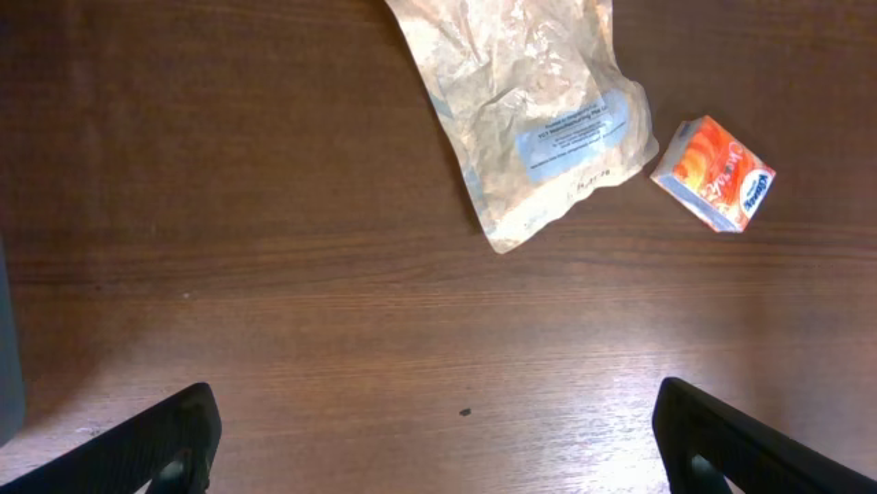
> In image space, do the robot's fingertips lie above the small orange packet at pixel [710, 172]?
No.
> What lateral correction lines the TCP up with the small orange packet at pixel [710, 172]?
Right 18.9 centimeters.
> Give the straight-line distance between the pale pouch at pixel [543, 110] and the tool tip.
23.5 centimeters.
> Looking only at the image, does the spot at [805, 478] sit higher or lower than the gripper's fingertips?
Lower.
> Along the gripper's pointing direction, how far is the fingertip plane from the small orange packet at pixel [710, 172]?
23.0 centimeters.
